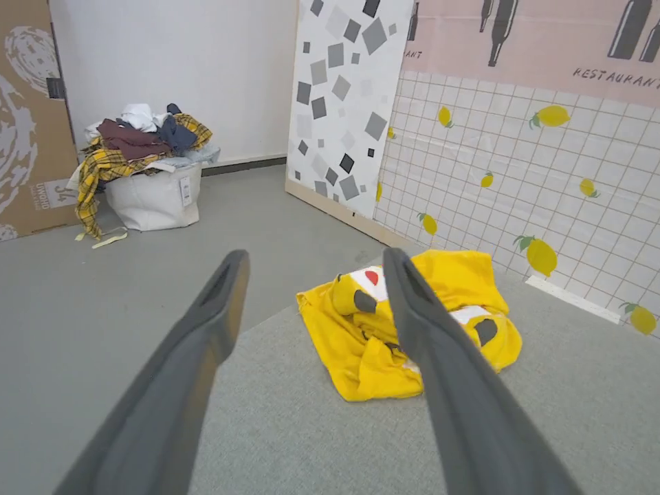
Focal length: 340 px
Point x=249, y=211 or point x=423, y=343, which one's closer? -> The nearer one is point x=423, y=343.
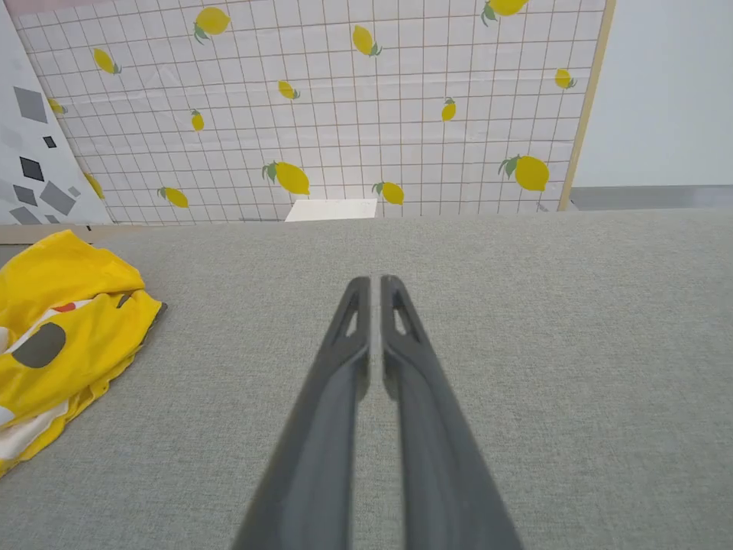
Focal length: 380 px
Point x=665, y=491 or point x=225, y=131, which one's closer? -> The nearer one is point x=665, y=491.
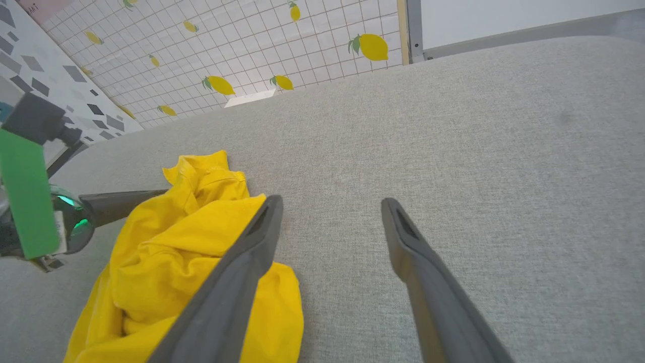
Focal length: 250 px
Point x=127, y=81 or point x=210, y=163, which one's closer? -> The nearer one is point x=210, y=163.
